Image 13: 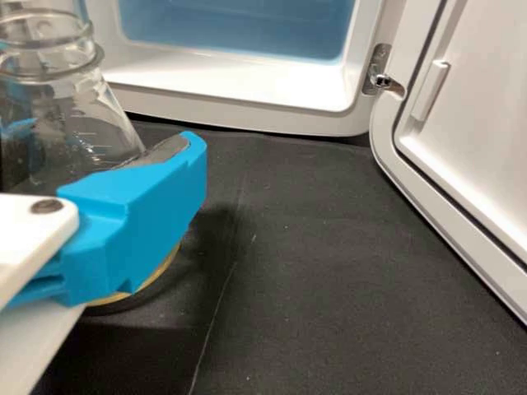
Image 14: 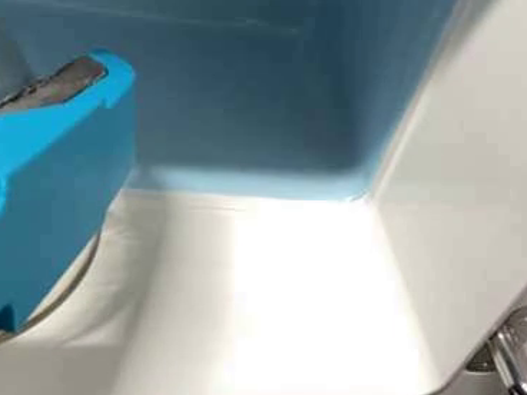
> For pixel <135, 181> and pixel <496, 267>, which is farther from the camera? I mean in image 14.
pixel <135, 181>
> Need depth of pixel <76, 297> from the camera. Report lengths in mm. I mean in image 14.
about 199 millimeters
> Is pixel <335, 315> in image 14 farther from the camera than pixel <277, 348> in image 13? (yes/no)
yes
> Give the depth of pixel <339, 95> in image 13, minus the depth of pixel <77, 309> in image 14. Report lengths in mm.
86 millimeters
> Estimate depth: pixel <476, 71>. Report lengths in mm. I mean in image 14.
about 191 millimeters
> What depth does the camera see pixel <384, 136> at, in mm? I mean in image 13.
about 241 millimeters
